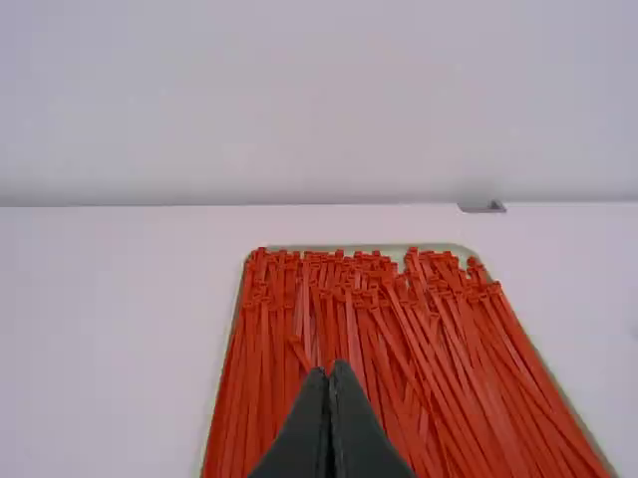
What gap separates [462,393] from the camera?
0.943 ft

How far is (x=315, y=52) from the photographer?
1.573 feet

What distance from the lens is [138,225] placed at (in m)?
0.50

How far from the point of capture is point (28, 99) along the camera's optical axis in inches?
19.27

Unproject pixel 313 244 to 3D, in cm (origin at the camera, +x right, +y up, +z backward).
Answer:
(-1.7, -0.2, -47.1)

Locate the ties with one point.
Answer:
(399, 349)

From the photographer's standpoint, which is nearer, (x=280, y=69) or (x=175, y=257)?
(x=175, y=257)

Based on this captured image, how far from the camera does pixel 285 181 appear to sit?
1.860 feet

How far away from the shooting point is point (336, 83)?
500 millimetres

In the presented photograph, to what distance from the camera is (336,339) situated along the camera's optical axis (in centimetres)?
33.0

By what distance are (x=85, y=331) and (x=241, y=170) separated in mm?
294

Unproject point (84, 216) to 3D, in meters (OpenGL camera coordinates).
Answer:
(-0.325, 0.035, -0.515)

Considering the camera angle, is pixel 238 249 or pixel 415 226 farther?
pixel 415 226

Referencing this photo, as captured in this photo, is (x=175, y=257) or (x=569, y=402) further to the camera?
(x=175, y=257)

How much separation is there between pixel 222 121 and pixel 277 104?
0.08 meters

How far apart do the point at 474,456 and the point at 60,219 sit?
541mm

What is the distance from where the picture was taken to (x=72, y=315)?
1.172 feet

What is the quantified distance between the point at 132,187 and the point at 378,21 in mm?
403
